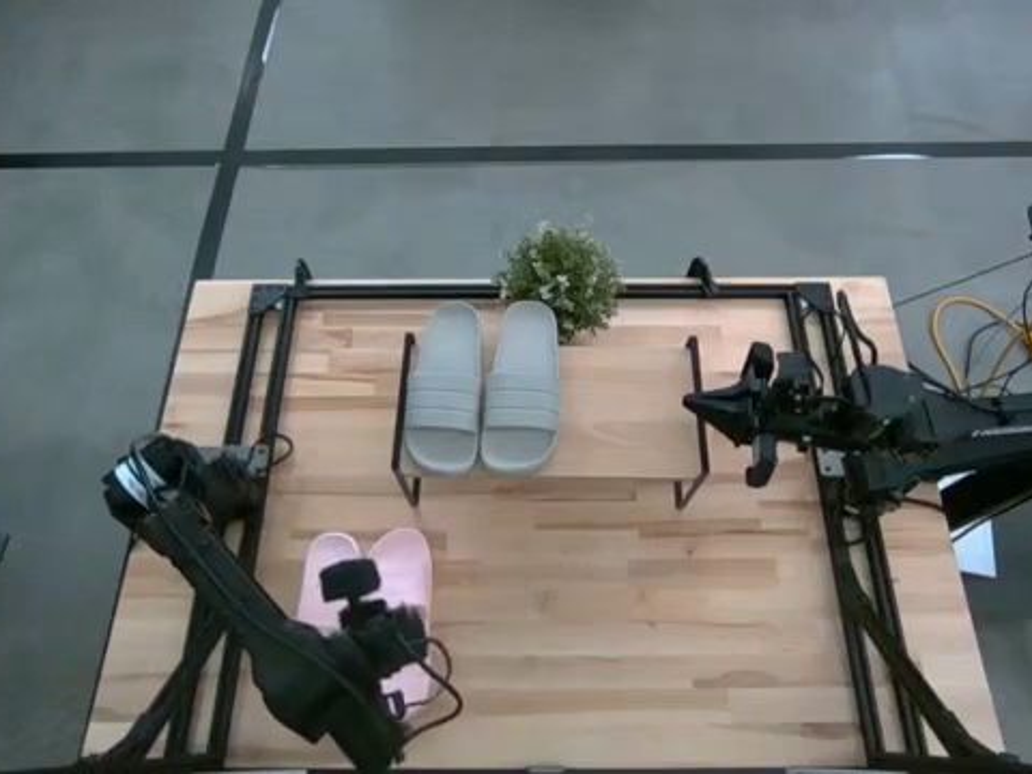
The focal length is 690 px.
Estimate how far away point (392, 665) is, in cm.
73.4
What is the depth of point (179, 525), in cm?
60.5
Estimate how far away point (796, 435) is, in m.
0.751
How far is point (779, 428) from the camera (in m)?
0.750
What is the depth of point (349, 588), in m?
0.775
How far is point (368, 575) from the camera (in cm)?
77.8
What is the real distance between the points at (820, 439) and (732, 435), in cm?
9.2
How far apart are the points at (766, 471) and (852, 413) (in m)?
0.104
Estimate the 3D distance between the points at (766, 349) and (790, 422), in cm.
10.5
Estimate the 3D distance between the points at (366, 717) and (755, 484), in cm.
45.4
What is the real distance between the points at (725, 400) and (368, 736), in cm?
50.1
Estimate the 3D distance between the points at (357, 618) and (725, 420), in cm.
47.3
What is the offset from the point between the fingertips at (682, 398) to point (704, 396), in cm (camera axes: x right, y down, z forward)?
2.3, -0.3, -0.6
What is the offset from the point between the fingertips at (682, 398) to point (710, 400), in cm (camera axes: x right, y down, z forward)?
2.8, 0.2, -1.5
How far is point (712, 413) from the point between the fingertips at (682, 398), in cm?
3.8
